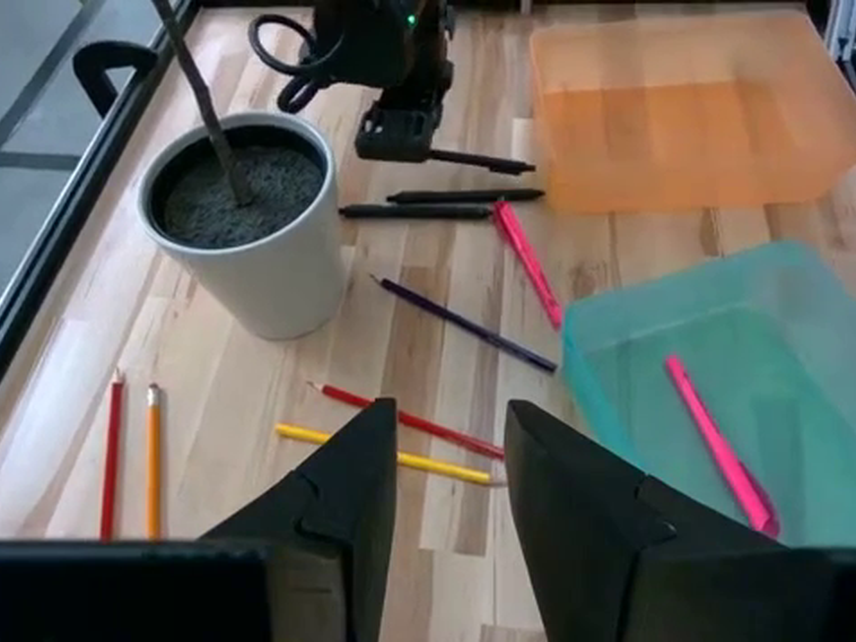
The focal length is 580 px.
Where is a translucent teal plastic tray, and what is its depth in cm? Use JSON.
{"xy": [853, 442], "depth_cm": 39.6}
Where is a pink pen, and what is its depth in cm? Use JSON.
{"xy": [505, 216], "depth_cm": 51.7}
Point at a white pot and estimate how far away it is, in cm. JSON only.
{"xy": [273, 278], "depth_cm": 39.1}
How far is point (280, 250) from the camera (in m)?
0.369
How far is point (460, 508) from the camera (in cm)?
39.8
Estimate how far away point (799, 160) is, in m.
0.465
